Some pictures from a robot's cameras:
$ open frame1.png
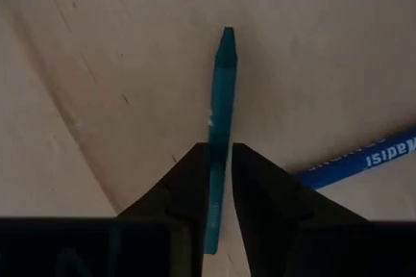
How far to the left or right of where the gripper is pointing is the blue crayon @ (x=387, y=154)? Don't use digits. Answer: Six centimetres right.
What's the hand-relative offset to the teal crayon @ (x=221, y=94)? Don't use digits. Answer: Zero centimetres left / two centimetres up / zero centimetres forward.
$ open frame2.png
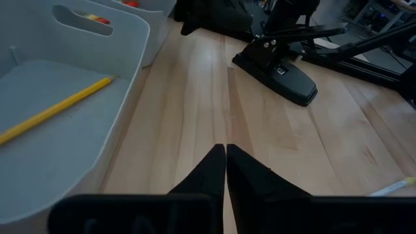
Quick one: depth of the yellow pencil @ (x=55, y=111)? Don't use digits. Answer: Nineteen centimetres.
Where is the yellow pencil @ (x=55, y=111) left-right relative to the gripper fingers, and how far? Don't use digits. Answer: Fifteen centimetres left.
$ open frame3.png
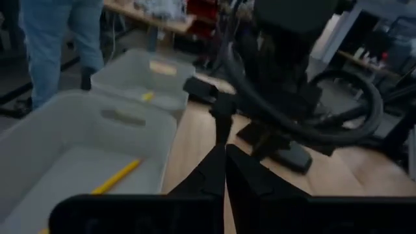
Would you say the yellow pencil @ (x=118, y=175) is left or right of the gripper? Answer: Left.
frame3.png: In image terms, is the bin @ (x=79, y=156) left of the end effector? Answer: Yes.
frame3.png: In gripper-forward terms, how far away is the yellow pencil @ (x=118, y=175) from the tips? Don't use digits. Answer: Twelve centimetres.
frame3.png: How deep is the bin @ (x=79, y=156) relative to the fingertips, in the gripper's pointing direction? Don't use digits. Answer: Thirteen centimetres.
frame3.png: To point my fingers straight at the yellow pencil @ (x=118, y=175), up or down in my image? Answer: Down.
